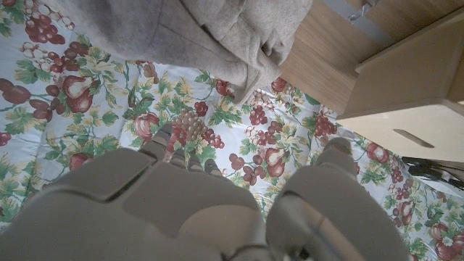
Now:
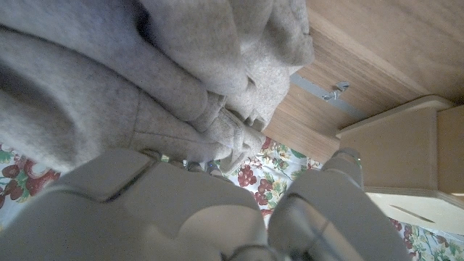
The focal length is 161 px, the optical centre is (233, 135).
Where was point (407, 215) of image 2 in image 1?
[408, 143]
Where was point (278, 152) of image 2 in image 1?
[292, 97]
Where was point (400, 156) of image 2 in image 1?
[417, 76]
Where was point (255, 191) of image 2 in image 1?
[265, 130]
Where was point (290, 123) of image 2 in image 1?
[309, 59]
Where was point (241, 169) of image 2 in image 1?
[254, 109]
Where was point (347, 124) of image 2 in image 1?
[370, 55]
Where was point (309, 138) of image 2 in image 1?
[326, 78]
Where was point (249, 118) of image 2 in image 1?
[266, 43]
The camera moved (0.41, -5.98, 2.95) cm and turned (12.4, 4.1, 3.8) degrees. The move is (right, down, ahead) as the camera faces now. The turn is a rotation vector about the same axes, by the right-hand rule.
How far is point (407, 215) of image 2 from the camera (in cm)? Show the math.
Match in image 1: (408, 143)
Lens distortion: small, but non-square pixels can throw off triangulation
Depth by eye ≈ 24.0 cm
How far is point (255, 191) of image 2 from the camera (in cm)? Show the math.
Match in image 1: (265, 130)
Lens distortion: small, but non-square pixels can throw off triangulation
Depth by eye ≈ 47.9 cm
